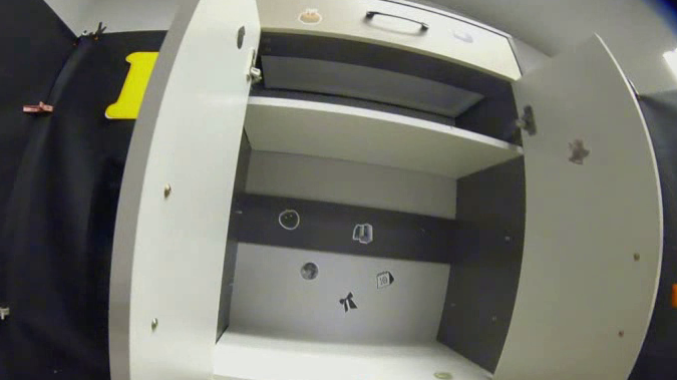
How far off is the handle located at column 396, row 22 from the white cabinet located at column 350, row 358? No need to be exact. Spell it out. Answer: Seventy-two centimetres
How far off is the handle located at column 396, row 22 from whoever took this picture? No need to be exact. Spell it out. Answer: Fifty-four centimetres
Which has the larger distance to the camera, the white cabinet located at column 350, row 358 or point column 26, row 174? Answer: Point column 26, row 174
